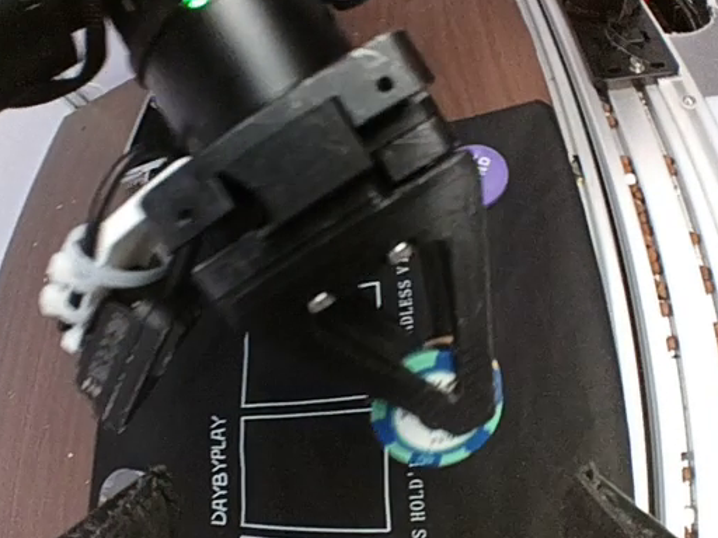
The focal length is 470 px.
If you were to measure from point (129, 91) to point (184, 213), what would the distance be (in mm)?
626

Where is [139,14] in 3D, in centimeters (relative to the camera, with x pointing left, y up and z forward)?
(5.8, 6.7, 10.3)

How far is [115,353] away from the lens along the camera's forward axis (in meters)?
0.127

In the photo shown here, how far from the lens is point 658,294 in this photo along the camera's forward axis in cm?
22.8

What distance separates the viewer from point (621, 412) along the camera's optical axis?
20.3 cm

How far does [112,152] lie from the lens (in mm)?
522

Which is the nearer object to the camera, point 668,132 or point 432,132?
point 432,132

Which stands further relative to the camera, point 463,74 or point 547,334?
point 463,74

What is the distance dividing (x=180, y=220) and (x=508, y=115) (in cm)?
27.6

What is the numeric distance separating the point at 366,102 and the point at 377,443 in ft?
0.683

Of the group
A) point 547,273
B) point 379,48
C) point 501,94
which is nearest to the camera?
point 379,48

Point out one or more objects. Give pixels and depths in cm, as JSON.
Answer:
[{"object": "white card outlines", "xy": [303, 475], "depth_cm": 25.6}]

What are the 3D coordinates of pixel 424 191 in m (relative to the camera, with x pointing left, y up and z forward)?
(-0.014, 0.017, 0.100)

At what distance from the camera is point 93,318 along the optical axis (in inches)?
4.94

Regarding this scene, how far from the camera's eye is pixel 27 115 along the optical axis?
60.3 centimetres

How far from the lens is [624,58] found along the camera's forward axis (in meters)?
0.289

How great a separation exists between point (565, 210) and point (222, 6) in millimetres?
228

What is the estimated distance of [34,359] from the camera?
41.1 cm
